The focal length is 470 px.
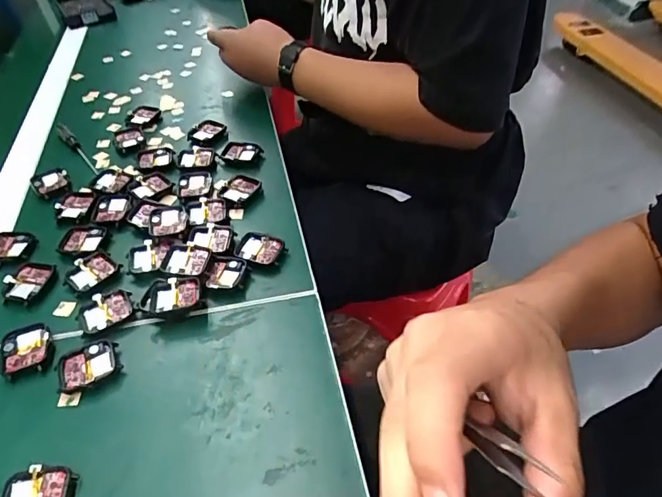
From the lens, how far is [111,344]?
1.234ft

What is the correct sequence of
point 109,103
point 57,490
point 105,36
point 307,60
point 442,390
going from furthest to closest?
1. point 105,36
2. point 109,103
3. point 307,60
4. point 57,490
5. point 442,390

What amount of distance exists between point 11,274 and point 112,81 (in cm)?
39.8

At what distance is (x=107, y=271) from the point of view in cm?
43.2

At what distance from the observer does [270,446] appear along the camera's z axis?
0.326 metres

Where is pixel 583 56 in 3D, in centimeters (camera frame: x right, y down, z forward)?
(123.0, -93.6, 238.0)

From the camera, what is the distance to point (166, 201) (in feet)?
1.673

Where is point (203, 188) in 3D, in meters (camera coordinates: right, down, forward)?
(-0.140, -0.066, 0.511)

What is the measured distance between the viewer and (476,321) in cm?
19.3

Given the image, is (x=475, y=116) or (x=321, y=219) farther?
(x=321, y=219)

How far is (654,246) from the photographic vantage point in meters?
0.371

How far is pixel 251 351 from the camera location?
1.244ft

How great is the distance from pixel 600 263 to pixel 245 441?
283mm

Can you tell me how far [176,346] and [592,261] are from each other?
0.329 m

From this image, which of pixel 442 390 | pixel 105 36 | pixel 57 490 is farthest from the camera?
pixel 105 36

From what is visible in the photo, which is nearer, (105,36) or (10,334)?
(10,334)

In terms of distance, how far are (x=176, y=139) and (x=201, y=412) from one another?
1.251 ft

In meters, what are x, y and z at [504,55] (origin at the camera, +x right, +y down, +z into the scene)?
(0.185, -0.206, 0.518)

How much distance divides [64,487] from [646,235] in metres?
0.460

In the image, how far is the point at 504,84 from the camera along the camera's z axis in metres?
0.535

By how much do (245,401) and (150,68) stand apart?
61.5 cm

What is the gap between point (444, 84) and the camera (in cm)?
50.5

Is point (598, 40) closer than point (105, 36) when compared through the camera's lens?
No
